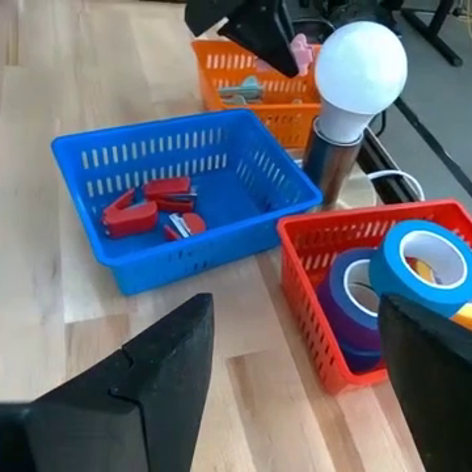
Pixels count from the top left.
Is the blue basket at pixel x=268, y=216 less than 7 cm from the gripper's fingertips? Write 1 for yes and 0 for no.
0
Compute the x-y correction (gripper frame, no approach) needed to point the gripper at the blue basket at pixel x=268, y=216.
0.7 cm to the left, then 2.9 cm down
